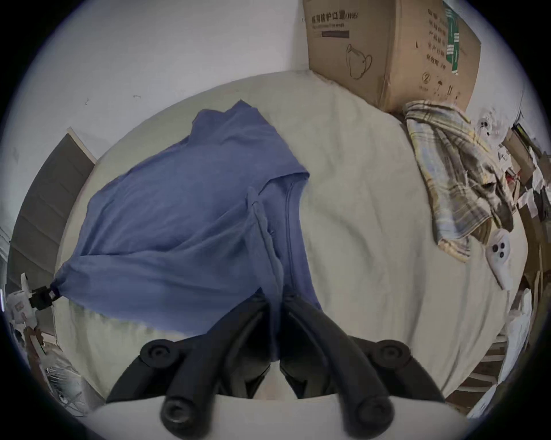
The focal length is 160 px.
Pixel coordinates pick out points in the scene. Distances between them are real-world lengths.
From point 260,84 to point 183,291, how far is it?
2.234ft

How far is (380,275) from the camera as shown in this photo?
0.465ft

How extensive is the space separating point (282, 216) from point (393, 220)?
0.139 meters

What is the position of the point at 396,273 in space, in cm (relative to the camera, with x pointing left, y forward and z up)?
(-13.1, 13.9, -5.8)

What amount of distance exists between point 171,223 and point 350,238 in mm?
234

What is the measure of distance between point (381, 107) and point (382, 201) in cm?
34.2

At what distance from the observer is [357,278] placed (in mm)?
145

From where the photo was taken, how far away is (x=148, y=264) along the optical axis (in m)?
0.165

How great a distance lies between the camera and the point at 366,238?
0.163 metres

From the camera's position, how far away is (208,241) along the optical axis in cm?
17.1

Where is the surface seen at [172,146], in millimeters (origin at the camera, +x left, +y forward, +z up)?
(248, 316, 179)

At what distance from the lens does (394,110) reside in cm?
30.1

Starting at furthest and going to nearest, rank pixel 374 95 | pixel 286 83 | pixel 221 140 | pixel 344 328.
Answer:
1. pixel 286 83
2. pixel 374 95
3. pixel 221 140
4. pixel 344 328

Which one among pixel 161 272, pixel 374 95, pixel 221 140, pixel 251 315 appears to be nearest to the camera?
pixel 251 315

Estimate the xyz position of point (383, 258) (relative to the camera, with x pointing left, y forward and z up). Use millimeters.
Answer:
(-118, 150, -41)

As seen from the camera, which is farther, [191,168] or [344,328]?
[191,168]

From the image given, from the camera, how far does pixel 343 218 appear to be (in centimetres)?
17.8

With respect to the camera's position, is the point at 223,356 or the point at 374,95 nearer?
the point at 223,356

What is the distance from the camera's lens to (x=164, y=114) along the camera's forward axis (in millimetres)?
533

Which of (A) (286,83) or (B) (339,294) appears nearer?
(B) (339,294)

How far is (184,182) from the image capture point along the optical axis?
0.794 feet

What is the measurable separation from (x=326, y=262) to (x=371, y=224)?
0.072 meters

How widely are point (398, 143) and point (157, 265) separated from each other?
0.445 metres
